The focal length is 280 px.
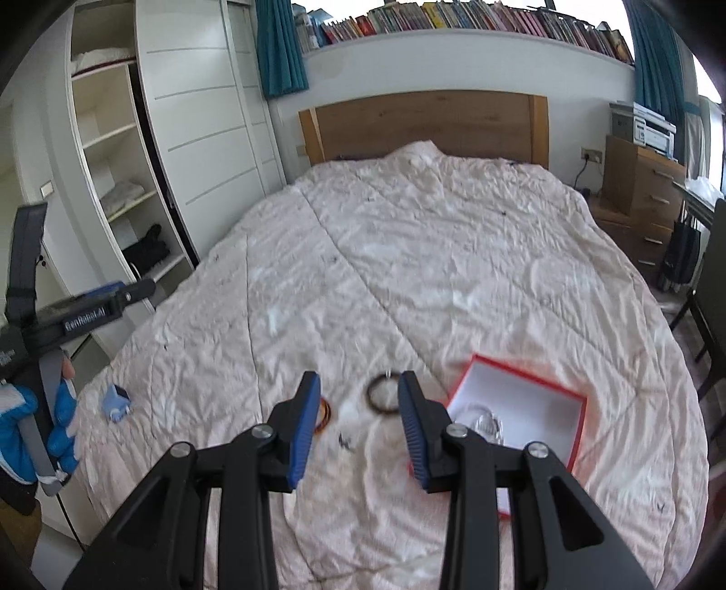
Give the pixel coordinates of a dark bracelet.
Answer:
[384,393]

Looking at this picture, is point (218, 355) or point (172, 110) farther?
point (172, 110)

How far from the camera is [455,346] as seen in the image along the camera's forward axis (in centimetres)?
45.8

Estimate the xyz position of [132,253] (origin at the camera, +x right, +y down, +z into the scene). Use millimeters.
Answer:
(-1136, -264, 1032)

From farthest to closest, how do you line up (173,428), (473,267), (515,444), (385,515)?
(473,267), (173,428), (515,444), (385,515)

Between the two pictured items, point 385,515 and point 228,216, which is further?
point 228,216

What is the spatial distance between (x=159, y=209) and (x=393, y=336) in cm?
132.0

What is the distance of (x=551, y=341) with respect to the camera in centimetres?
42.1

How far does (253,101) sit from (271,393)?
1.858 meters

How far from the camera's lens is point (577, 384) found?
33.4cm

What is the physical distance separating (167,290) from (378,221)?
1288mm

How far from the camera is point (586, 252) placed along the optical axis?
601 millimetres

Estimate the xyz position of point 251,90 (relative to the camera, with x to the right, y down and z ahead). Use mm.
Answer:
(-720, -1429, 1335)

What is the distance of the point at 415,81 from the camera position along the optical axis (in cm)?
123.4

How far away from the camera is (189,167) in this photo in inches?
42.37

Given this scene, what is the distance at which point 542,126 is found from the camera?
3.587ft

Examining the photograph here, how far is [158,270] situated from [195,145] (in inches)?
26.23

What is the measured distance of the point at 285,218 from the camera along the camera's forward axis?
3.448 feet
